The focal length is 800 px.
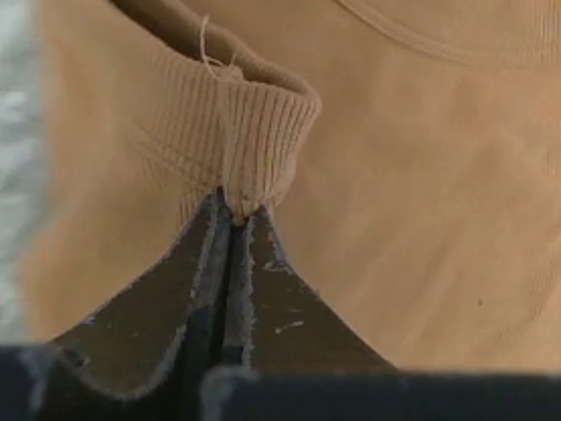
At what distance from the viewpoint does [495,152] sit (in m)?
0.259

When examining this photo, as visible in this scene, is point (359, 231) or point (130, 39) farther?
point (359, 231)

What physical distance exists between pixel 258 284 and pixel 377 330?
173 millimetres

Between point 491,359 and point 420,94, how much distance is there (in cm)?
10.3

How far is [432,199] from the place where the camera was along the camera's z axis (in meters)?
0.257

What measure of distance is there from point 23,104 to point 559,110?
0.561 ft

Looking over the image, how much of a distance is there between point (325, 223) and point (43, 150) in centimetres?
8.7

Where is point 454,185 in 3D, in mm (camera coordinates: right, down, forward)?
(56, -9, 258)

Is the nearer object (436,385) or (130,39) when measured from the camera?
(436,385)

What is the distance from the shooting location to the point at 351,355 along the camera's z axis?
3.23 inches

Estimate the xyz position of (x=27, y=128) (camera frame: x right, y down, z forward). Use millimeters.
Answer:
(-68, -22, 209)

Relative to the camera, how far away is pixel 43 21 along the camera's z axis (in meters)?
0.197

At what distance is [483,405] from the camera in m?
0.034

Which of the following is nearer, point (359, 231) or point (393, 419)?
point (393, 419)

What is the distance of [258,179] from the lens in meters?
0.159

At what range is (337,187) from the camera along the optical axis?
0.244m

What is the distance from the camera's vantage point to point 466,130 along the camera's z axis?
25.3 centimetres

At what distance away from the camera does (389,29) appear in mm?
231

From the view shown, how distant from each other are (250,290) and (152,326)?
16 mm

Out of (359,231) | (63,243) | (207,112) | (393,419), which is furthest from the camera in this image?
(359,231)

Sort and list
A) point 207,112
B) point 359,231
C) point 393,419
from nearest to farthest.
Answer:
point 393,419
point 207,112
point 359,231

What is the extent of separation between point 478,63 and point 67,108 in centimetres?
12.6

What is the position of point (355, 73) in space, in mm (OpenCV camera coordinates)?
(22, -41, 233)
